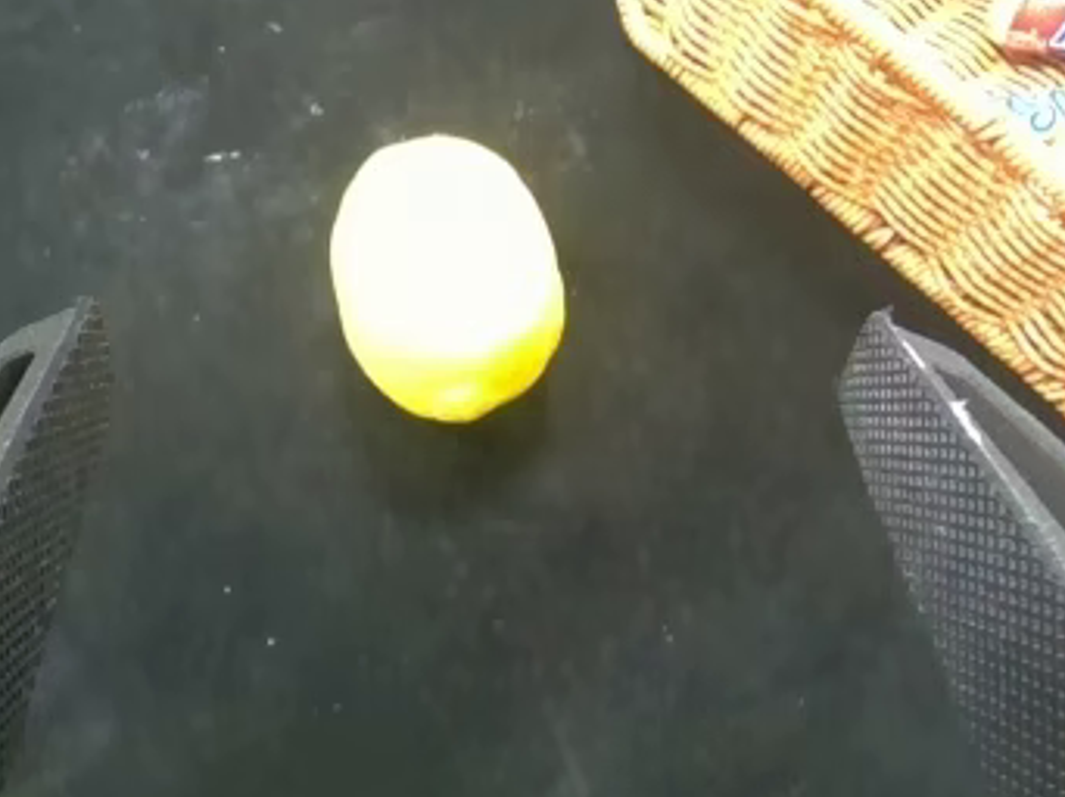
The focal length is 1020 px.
Looking at the lemon at (x=446, y=269), how wide is it? A rough figure will do. Reply in plain English.
Somewhere near 6 cm.

Tell me how far into the scene the lemon at (x=446, y=269) sits, measured from the camera. A rough figure will do. Reply in plain English.
Roughly 26 cm from the viewpoint.

